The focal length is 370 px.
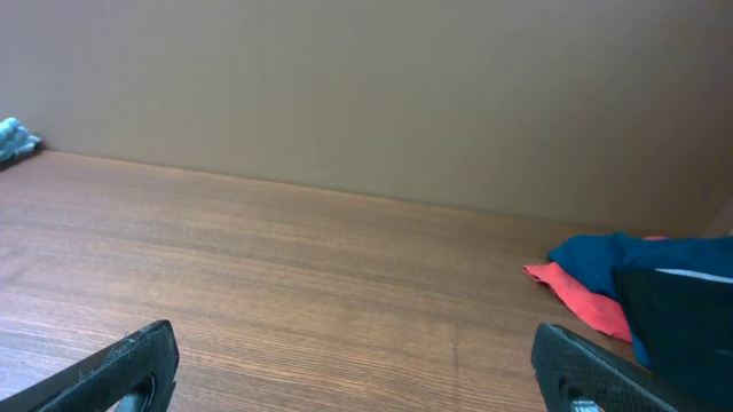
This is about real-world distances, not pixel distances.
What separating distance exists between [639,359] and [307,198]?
1.472 feet

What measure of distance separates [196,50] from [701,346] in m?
0.677

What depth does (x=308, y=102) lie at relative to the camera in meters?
0.557

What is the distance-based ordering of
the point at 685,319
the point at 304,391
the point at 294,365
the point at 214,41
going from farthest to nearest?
the point at 214,41, the point at 685,319, the point at 294,365, the point at 304,391

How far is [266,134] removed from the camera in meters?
0.589

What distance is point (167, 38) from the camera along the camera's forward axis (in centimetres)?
54.1

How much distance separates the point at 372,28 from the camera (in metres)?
0.498

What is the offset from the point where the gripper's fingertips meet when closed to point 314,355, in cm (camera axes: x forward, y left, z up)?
(22.0, 4.1, -9.3)

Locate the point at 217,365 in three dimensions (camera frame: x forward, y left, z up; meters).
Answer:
(0.295, 0.117, -0.129)

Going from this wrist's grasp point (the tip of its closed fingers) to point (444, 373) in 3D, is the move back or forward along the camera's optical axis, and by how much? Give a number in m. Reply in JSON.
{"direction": "forward", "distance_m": 0.217}

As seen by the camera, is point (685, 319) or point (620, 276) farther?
point (620, 276)

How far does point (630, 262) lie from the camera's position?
0.412 meters

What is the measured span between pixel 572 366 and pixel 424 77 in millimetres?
490

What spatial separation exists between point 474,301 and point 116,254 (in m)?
0.397

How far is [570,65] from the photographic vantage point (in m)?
0.487

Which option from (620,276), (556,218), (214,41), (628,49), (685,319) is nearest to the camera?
(685,319)

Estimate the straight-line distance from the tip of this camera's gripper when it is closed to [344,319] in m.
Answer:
0.273

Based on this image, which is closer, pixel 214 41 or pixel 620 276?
pixel 620 276

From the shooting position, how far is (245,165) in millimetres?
618

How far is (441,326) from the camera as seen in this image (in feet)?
1.181

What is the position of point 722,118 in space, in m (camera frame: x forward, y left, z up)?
(0.492, -0.479, 0.115)

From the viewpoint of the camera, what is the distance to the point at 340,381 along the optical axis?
29.4cm

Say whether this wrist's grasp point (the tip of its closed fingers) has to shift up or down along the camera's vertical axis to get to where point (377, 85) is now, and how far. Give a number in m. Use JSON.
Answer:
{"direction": "up", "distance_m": 0.206}

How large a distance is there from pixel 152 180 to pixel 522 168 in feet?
1.895

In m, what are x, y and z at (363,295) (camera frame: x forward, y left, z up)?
(0.390, 0.000, -0.096)

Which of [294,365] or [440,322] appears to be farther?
[440,322]

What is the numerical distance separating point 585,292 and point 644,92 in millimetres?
286
